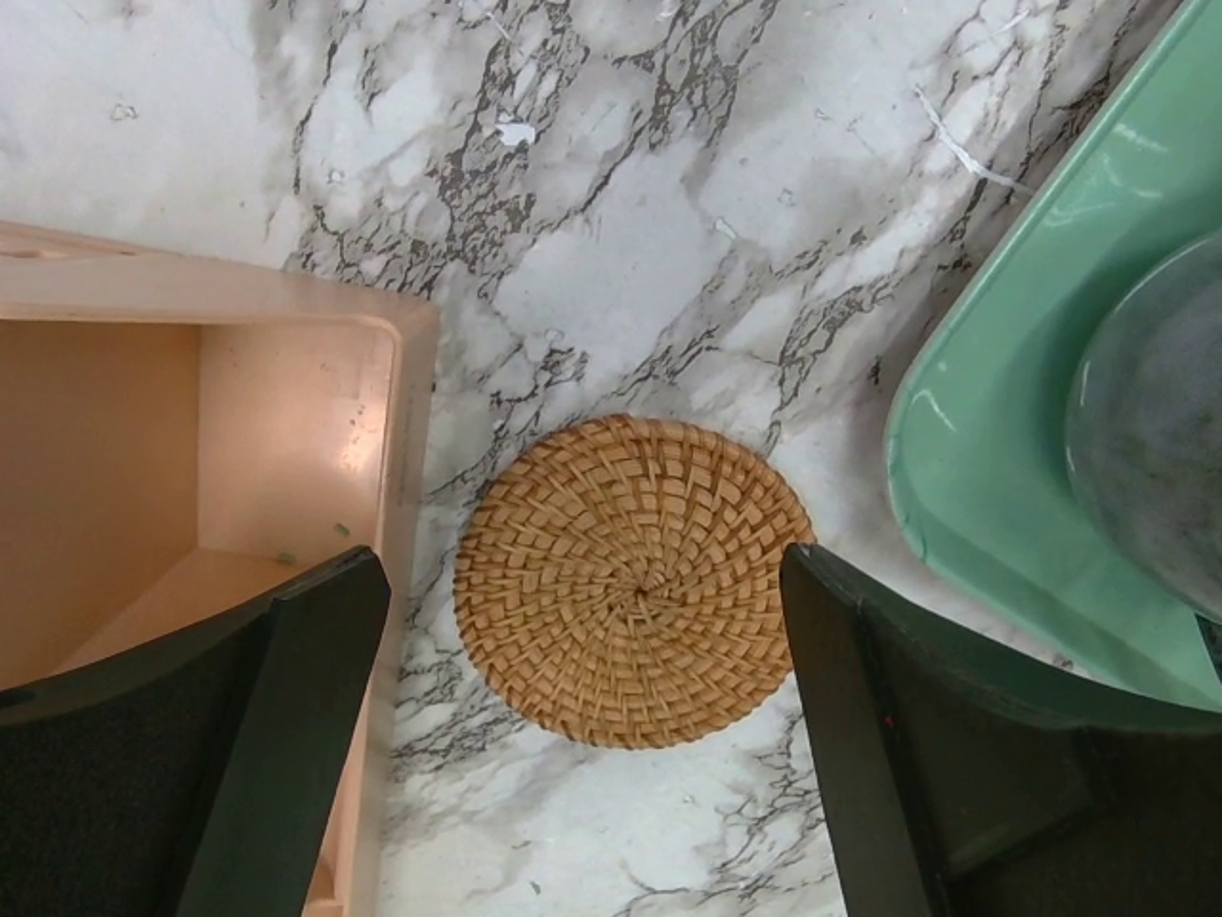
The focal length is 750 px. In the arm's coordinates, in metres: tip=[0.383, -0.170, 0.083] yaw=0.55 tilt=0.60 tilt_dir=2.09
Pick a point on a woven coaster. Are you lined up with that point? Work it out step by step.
Woven coaster: at (617, 591)
Going straight down, the gripper lands at: (585, 477)
Gap right in the image ≈ 0.009 m
Gap up in the image ≈ -0.035 m
Image right, in the arm's axes = (cos(yaw), sin(yaw)) = (cos(0.55), sin(0.55)) = (0.853, 0.523)
Image up, in the arm's axes = (-sin(yaw), cos(yaw)) = (-0.523, 0.853)
Move = gap right · image right + gap up · image up = 0.009 · (0.853, 0.523) + (-0.035) · (-0.523, 0.853) = (0.026, -0.025) m
Goal = tip + move = (0.383, -0.170) + (0.026, -0.025) = (0.409, -0.195) m
Length of the move = √(0.026² + (-0.025)²) = 0.036 m
Lined up (within 0.02 m)? 0.036 ≥ 0.02, so no
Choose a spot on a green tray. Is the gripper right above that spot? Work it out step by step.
Green tray: at (986, 511)
Going straight down, the gripper lands at: (585, 477)
Gap right in the image ≈ 0.116 m
Gap up in the image ≈ -0.012 m
Image right, in the arm's axes = (cos(yaw), sin(yaw)) = (cos(0.55), sin(0.55)) = (0.853, 0.523)
Image up, in the arm's axes = (-sin(yaw), cos(yaw)) = (-0.523, 0.853)
Move = gap right · image right + gap up · image up = 0.116 · (0.853, 0.523) + (-0.012) · (-0.523, 0.853) = (0.105, 0.050) m
Goal = tip + move = (0.383, -0.170) + (0.105, 0.050) = (0.488, -0.120) m
Length of the move = √(0.105² + 0.050²) = 0.116 m
Lined up (within 0.02 m)? 0.116 ≥ 0.02, so no
